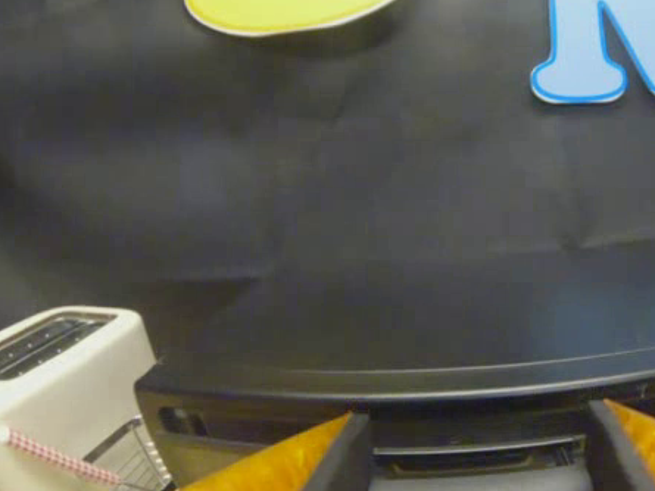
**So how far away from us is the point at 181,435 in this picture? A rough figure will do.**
8 inches.

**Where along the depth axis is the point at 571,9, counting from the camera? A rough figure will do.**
17 inches.

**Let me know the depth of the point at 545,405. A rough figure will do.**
6 inches.

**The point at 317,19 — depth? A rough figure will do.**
18 inches.

